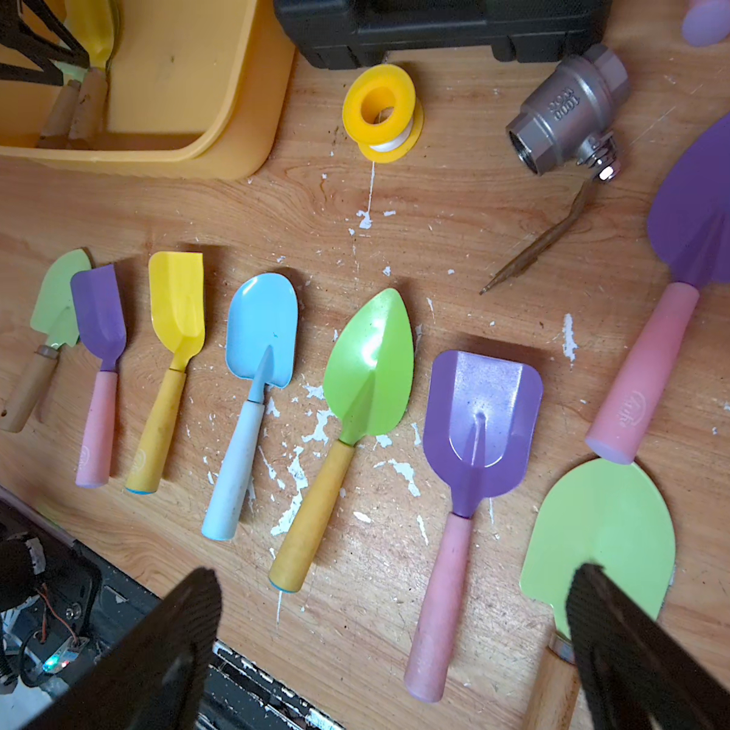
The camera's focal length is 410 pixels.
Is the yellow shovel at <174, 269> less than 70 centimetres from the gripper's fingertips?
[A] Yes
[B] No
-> A
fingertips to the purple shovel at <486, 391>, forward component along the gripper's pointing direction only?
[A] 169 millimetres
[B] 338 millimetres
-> A
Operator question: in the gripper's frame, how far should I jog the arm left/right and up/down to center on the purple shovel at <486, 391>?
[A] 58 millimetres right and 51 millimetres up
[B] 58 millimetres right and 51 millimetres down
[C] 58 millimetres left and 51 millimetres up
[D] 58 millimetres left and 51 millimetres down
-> B
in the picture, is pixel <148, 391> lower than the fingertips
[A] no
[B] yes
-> A
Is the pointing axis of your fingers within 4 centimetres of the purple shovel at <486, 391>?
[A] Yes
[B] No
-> B
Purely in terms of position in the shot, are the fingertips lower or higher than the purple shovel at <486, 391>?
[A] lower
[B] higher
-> A
